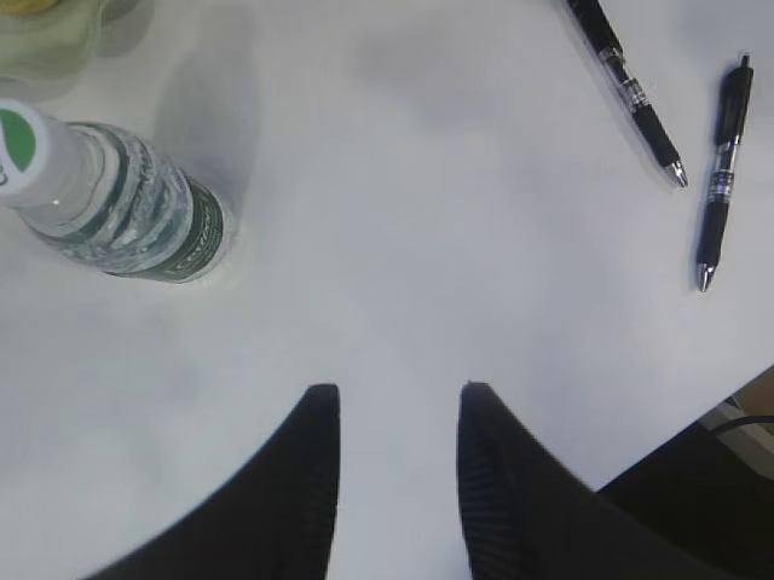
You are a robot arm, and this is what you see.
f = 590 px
**With pixel x growing to the right, is the gripper's x-coordinate larger or smaller than the bottle at pixel (90,186)'s in the camera image?**
larger

**Pulled directly away from the camera, would the bottle at pixel (90,186) lead the way ahead of the black pen at pixel (738,83)?**
no

**Looking through the camera, which side of the bottle at pixel (90,186) does the black pen at pixel (738,83) not sit on, left or right?**
left

